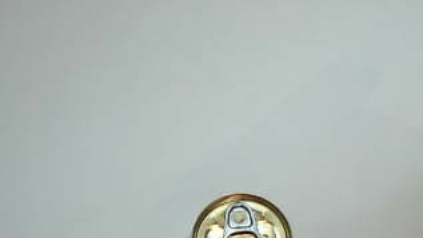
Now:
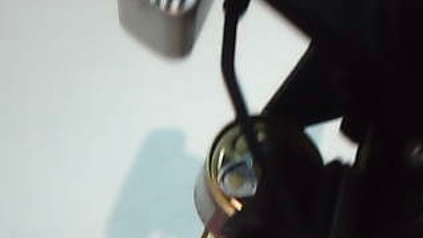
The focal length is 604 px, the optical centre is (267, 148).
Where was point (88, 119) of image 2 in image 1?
[83, 109]
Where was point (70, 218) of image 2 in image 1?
[65, 208]
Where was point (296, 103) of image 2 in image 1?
moved
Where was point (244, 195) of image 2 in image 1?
moved
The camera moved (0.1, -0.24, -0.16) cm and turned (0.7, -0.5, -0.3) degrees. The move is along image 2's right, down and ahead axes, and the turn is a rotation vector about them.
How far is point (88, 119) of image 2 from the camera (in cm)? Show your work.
Same point in image 1: (83, 109)
Lens distortion: small
Corrected for the turn = (83, 109) rotated by (-0.7, 0.5, 0.3) degrees = (89, 116)
Parallax in y = 116 - 119 = -3 px, too small to triangulate
Depth by eye ≈ 40.4 cm
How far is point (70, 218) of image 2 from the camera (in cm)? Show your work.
Same point in image 1: (65, 208)
Lens distortion: small
Corrected for the turn = (65, 208) rotated by (-0.7, 0.5, 0.3) degrees = (70, 214)
Parallax in y = 214 - 218 = -4 px, too small to triangulate
Depth by eye ≈ 36.9 cm
